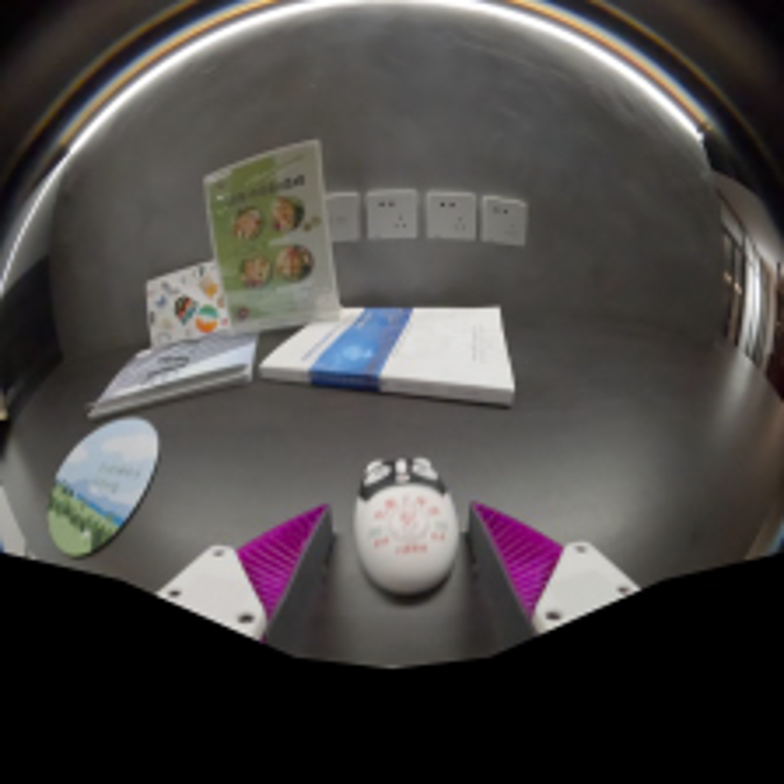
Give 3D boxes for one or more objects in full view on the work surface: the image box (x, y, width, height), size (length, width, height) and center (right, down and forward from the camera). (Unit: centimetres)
1. white egg-shaped timer: [354, 458, 104, 137]; [8.9, 5.7, 3.5]; [0.6, 7.9, 17.2] cm

